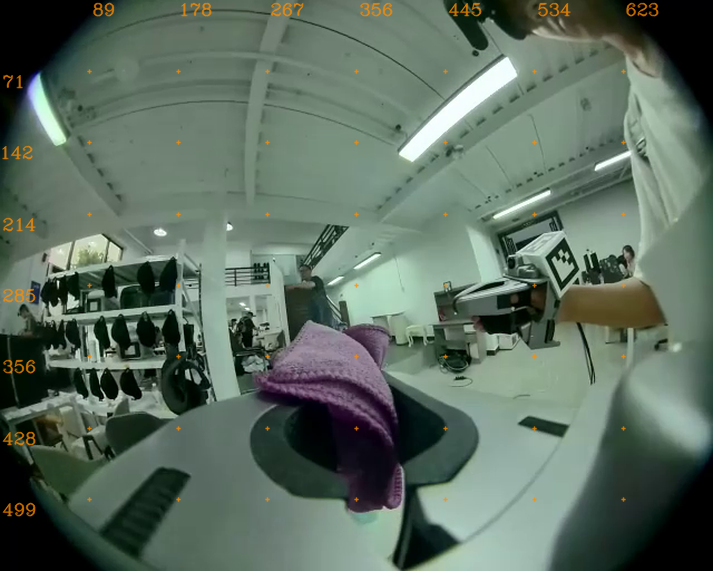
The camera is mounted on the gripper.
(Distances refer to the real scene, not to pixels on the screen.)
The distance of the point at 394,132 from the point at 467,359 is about 331 centimeters.
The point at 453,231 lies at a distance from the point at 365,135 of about 238 centimeters.
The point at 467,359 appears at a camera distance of 238 centimeters.
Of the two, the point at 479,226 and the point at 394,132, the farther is the point at 479,226.
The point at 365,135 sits 140 centimeters from the camera.
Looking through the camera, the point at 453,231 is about 292 centimeters away.
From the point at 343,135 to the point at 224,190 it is 162 centimeters.
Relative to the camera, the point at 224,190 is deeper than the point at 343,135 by 28 centimeters.
